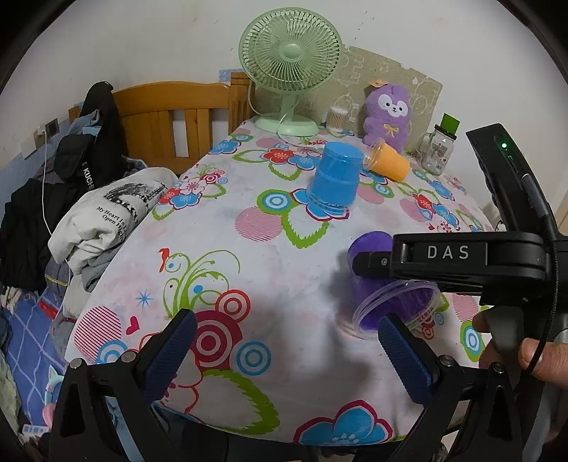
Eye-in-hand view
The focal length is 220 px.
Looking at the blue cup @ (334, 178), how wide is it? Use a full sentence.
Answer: To fit around the blue cup @ (334, 178), the fingers should spread 5.8cm.
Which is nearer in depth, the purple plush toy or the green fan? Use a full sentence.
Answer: Between the purple plush toy and the green fan, the one closer to the camera is the green fan.
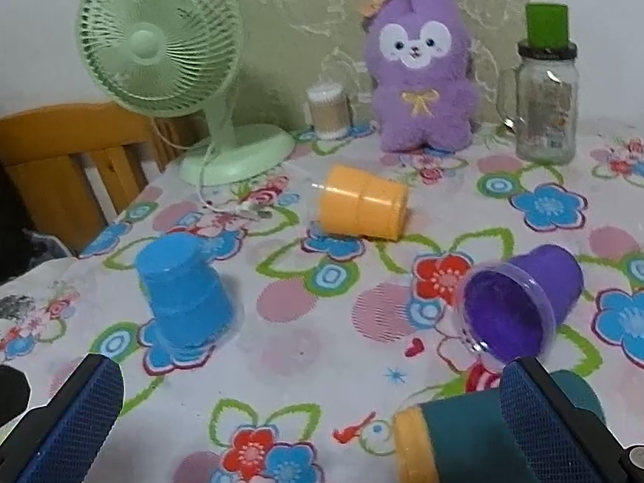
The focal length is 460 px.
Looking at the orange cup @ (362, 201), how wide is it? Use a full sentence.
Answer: To fit around the orange cup @ (362, 201), the fingers should spread 8.1cm.
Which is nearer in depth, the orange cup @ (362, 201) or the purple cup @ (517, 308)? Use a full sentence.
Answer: Between the orange cup @ (362, 201) and the purple cup @ (517, 308), the one closer to the camera is the purple cup.
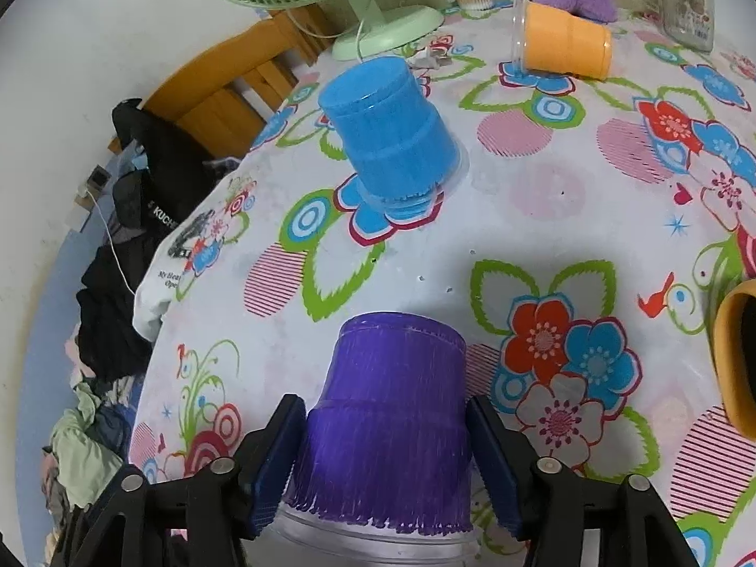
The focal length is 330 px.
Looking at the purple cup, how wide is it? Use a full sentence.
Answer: To fit around the purple cup, the fingers should spread 5.1cm.
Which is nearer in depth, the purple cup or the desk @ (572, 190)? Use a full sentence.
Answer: Between the purple cup and the desk, the one closer to the camera is the purple cup.
